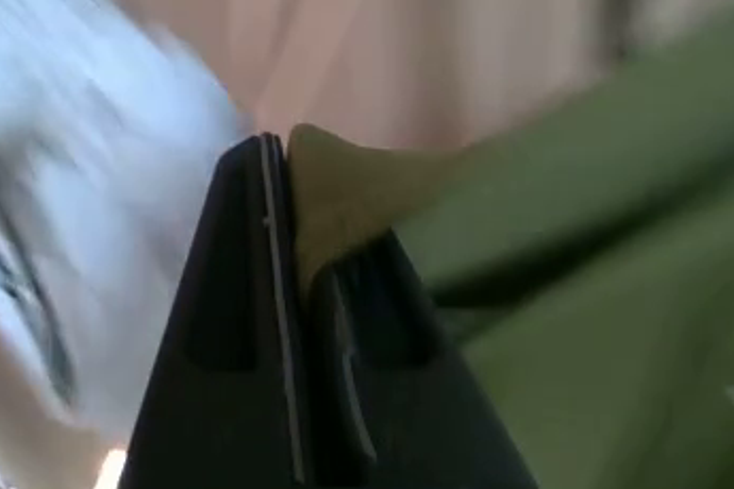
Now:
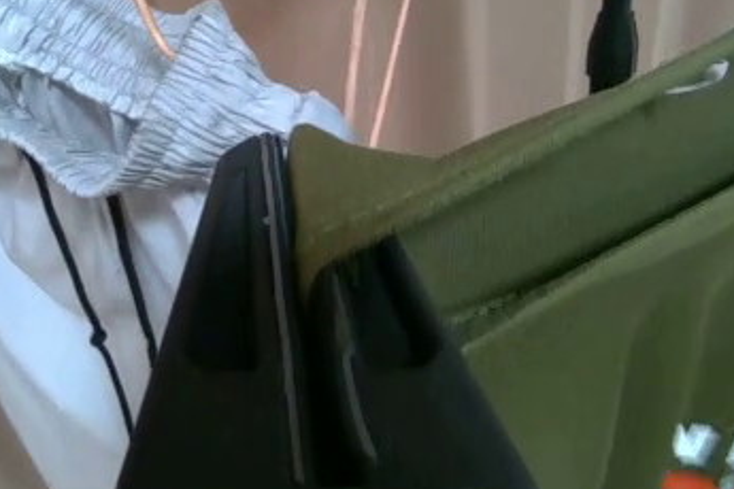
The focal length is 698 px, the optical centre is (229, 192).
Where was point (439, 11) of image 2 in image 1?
out of view
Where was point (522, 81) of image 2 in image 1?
out of view
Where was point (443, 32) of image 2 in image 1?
out of view
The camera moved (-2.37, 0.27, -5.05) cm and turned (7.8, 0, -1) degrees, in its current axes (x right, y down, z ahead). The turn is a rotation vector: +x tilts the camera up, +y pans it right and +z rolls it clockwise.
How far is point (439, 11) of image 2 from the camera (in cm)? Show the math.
Match in image 1: out of view, so can't triangulate
Depth ≈ 77.8 cm
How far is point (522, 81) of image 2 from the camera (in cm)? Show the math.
Match in image 1: out of view, so can't triangulate
Depth ≈ 86.3 cm
